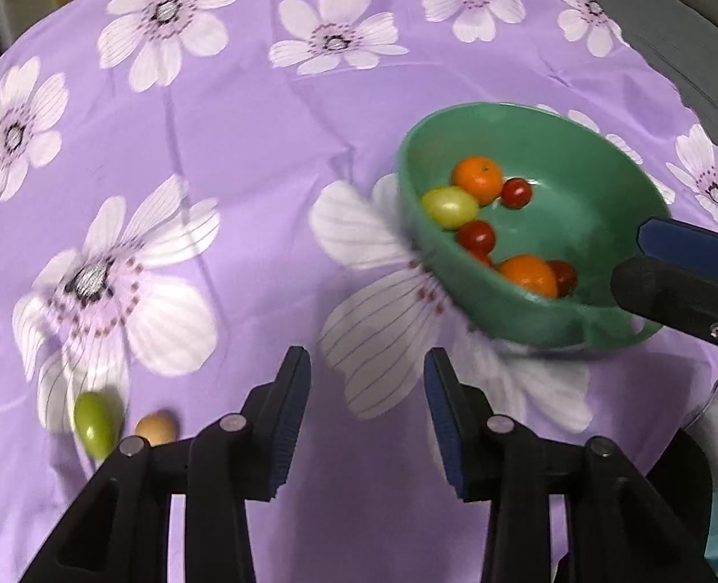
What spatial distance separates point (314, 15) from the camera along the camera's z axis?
450 mm

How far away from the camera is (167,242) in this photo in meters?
0.227

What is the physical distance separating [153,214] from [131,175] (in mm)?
92

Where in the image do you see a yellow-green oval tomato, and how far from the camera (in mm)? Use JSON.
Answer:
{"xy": [449, 207], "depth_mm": 240}

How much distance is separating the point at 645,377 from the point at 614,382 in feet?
0.105

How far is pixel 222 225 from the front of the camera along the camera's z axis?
0.781ft

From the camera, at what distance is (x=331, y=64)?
1.408 ft

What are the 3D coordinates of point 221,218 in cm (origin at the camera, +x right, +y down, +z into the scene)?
(-10.1, -5.2, 23.8)

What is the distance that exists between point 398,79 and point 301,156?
225mm

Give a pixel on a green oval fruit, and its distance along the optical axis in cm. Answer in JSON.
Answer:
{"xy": [94, 424], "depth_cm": 15.8}

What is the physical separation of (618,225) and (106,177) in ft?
1.697

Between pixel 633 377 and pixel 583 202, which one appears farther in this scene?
pixel 583 202

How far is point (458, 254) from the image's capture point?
0.157 m

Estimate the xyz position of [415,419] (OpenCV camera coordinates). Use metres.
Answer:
(0.031, 0.072, 0.187)

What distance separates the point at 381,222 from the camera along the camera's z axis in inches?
8.92

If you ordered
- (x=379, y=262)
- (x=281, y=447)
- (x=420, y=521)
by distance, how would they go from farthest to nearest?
(x=379, y=262)
(x=420, y=521)
(x=281, y=447)

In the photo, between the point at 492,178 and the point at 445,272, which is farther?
the point at 492,178

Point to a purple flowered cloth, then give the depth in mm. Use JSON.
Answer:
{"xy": [268, 135], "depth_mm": 318}

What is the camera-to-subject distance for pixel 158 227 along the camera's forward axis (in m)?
0.257

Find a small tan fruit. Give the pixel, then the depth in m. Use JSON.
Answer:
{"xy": [157, 427], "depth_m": 0.167}

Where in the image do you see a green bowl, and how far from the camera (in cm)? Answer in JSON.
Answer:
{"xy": [588, 233], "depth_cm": 24.3}

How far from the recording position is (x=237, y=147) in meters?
0.313
